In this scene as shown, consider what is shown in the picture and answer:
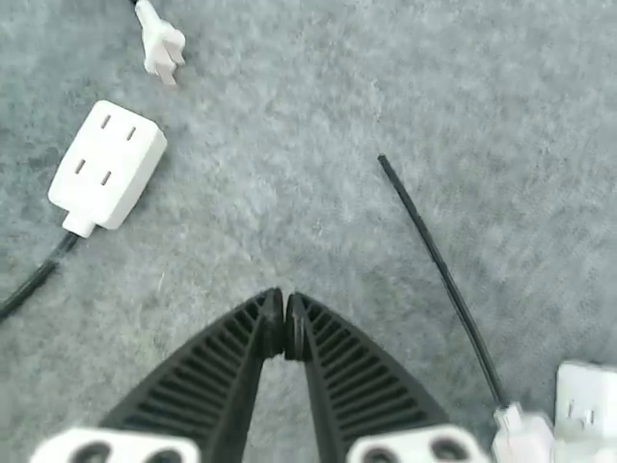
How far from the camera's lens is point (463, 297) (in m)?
0.215

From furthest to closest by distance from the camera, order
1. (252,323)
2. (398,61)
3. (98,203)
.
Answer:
1. (398,61)
2. (98,203)
3. (252,323)

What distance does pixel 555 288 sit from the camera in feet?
0.736

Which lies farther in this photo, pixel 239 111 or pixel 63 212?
pixel 239 111

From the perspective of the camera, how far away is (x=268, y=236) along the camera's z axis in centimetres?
20.8

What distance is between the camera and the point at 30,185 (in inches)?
7.77

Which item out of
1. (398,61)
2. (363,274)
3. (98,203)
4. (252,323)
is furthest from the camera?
(398,61)

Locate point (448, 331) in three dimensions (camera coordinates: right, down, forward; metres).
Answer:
(0.063, 0.048, 0.209)

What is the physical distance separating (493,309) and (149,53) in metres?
0.208

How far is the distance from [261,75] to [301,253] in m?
0.098

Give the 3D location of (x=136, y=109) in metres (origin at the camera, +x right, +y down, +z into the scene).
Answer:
(-0.089, -0.060, 0.215)

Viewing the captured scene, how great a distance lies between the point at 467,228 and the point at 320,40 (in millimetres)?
130

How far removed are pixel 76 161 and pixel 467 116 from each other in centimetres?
19.9

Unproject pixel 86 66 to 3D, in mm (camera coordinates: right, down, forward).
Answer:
(-115, -83, 217)

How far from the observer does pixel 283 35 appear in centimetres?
24.0

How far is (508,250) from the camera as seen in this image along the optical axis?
0.226m

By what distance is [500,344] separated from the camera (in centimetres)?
21.2

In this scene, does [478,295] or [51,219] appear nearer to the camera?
[51,219]

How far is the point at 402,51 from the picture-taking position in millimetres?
250

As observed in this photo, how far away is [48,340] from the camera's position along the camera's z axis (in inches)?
7.17

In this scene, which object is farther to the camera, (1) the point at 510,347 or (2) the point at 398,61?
(2) the point at 398,61

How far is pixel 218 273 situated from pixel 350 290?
62 millimetres

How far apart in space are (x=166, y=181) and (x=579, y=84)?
247 mm
